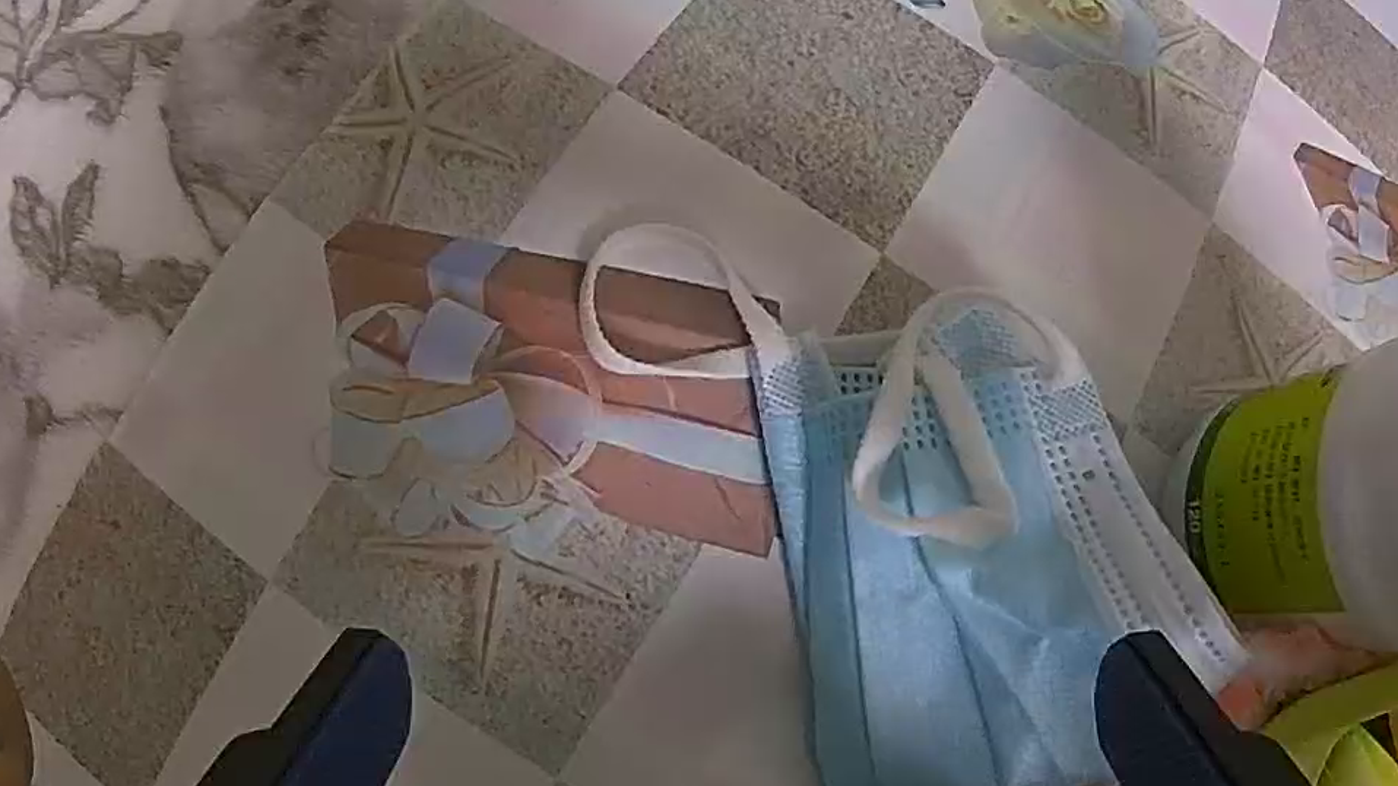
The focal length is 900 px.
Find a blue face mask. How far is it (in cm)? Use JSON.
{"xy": [973, 539], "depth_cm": 14.1}
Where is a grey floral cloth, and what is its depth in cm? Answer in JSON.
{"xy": [24, 72], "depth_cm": 16.3}
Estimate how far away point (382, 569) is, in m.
0.156
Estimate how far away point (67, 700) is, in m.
0.138
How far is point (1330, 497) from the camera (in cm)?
12.3
